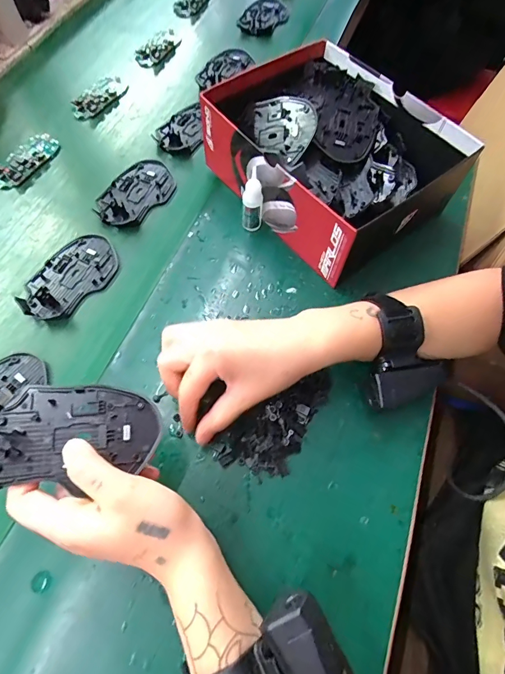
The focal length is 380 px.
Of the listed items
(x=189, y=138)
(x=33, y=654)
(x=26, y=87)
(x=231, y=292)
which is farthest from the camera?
(x=26, y=87)

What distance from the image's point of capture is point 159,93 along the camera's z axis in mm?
559

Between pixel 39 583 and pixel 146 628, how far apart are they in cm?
8.7

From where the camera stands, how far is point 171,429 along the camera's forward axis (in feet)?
1.105

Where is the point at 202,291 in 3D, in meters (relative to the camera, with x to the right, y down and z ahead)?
(-0.052, -0.048, 0.398)

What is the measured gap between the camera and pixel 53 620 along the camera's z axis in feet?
0.893

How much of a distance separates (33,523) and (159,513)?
7.8cm

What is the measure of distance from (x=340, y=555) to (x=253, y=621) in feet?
0.275

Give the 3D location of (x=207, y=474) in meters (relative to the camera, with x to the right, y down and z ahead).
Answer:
(-0.038, 0.116, 0.320)

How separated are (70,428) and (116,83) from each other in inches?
20.77

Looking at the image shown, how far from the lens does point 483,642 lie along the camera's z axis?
0.955ft

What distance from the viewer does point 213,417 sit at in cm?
30.3

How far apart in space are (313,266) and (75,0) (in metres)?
0.703

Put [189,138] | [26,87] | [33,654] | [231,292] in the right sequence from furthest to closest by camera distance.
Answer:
[26,87]
[189,138]
[231,292]
[33,654]

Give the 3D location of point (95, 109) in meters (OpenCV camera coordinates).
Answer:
(-0.221, -0.319, 0.530)

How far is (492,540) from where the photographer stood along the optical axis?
0.306m

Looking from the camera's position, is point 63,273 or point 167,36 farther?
point 167,36

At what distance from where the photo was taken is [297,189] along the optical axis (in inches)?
13.96

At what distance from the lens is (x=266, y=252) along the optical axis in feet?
1.397

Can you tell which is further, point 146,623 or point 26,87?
point 26,87

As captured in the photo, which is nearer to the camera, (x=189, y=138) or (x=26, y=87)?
(x=189, y=138)

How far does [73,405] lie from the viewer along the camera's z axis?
273mm

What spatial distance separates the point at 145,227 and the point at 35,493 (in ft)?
0.995
